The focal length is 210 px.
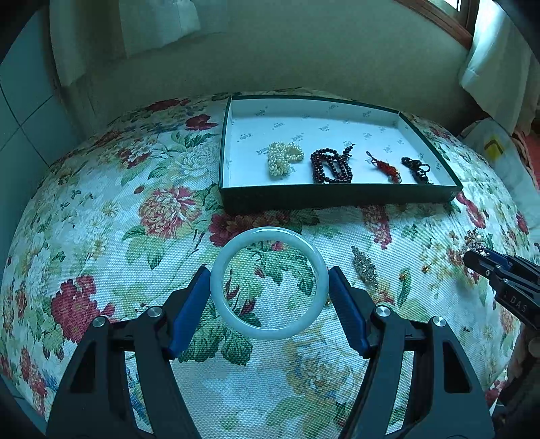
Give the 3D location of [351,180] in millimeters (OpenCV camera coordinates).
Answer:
(95, -44, 227)

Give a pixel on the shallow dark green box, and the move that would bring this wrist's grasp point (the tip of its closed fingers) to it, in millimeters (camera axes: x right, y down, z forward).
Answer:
(337, 197), offset (66, -55, 65)

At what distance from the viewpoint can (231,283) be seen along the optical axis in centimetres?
16.0

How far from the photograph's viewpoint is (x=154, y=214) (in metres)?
0.195

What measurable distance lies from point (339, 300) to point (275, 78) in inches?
21.34

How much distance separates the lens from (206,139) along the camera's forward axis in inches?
10.81

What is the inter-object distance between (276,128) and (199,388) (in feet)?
1.064

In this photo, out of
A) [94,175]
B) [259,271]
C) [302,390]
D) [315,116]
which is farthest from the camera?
[315,116]

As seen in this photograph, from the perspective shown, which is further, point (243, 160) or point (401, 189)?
point (243, 160)

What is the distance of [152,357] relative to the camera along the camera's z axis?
50mm

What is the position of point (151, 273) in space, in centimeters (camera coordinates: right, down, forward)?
(-10.6, 4.9, 15.9)

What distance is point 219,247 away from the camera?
178 millimetres

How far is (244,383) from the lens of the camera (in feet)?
0.375

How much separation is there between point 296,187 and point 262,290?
9.1cm

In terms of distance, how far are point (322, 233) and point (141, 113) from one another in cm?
47.6

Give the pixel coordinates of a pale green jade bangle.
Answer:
(269,283)

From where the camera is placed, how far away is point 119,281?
0.494 feet

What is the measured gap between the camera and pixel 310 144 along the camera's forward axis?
0.271 metres

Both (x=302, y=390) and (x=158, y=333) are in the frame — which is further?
(x=302, y=390)

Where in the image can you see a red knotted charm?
[384, 166]
